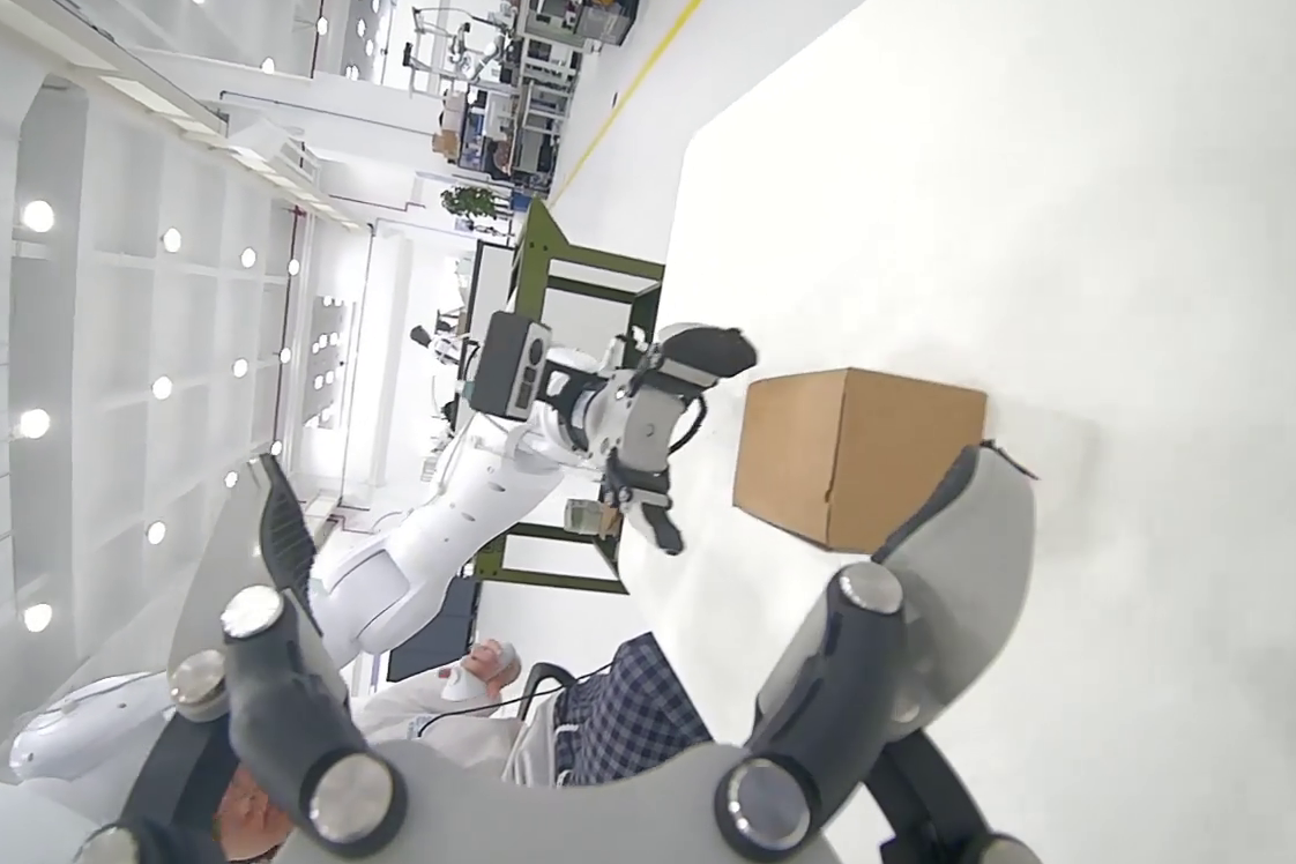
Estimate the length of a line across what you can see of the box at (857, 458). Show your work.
Physical size ≈ 8.5 cm
Edges: (841, 551), (873, 372)
Size in pixels = √((873 - 841)² + (551 - 372)²) = 182 px
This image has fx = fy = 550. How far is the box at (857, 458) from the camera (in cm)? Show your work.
Depth = focal length × physical size / size in pixels = 550 × 8.5 / 182 = 25.7 cm
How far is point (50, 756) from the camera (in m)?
0.395
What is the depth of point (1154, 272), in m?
0.193
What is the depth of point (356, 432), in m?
6.076
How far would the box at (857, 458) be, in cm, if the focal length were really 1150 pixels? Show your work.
Depth = focal length × physical size / size in pixels = 1150 × 8.5 / 182 = 53.7 cm
